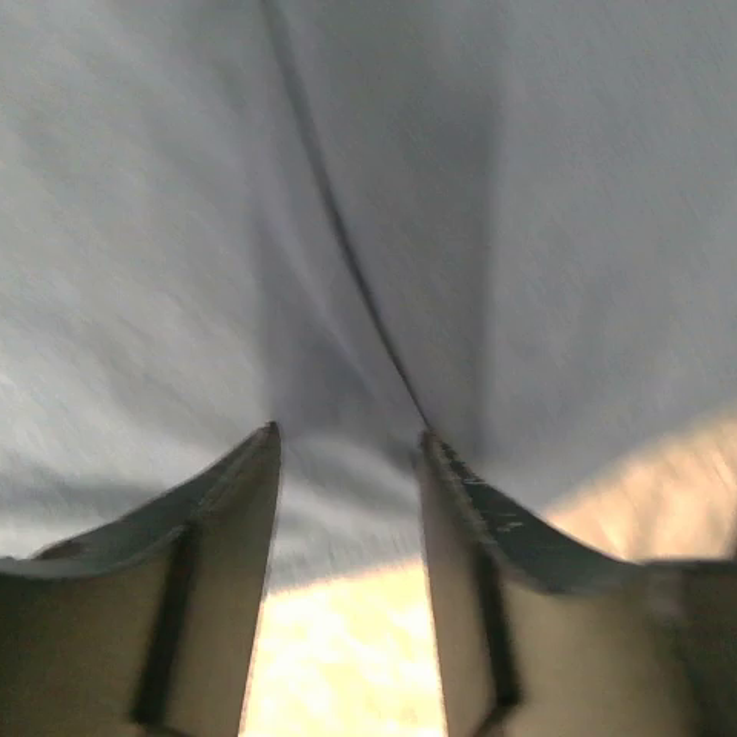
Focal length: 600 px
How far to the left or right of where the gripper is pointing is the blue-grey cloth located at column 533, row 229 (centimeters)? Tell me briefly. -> Should be 4 cm to the right.
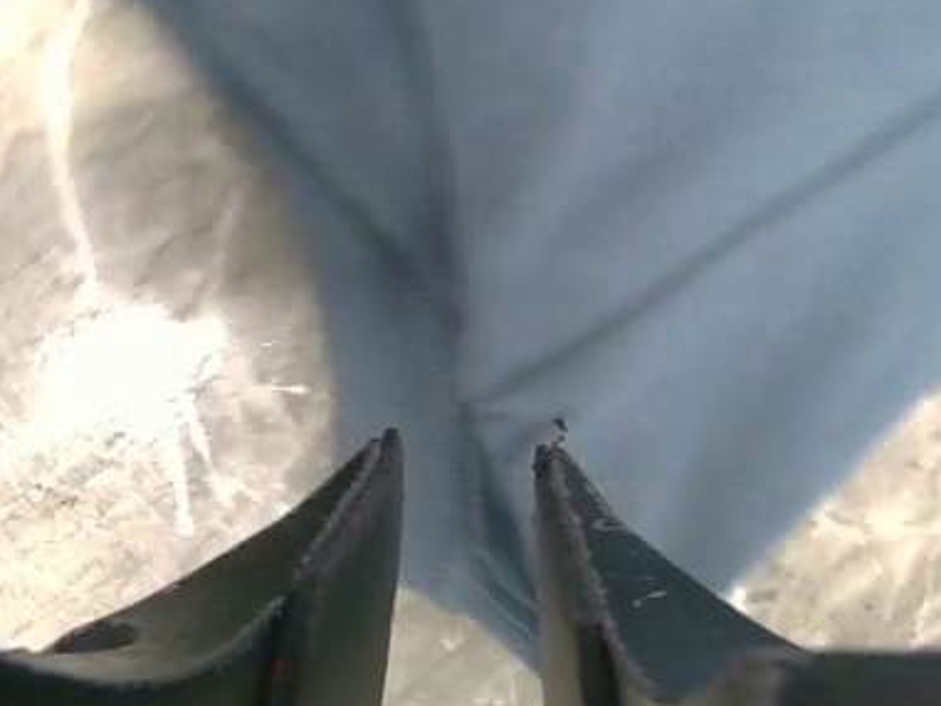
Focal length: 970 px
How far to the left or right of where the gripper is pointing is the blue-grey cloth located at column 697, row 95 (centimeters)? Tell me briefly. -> Should be 4 cm to the right.
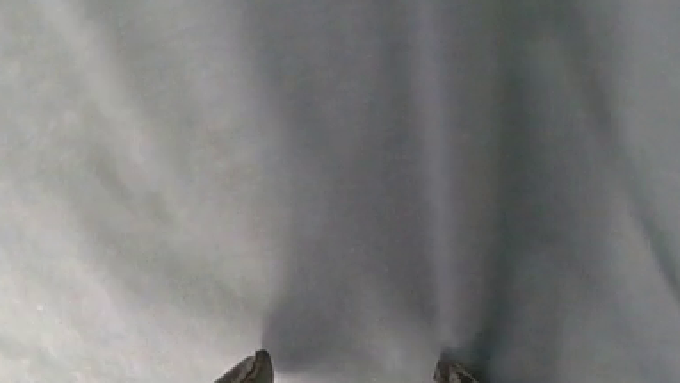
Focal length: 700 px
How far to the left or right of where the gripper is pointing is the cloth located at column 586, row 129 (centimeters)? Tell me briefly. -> Should be 4 cm to the right.
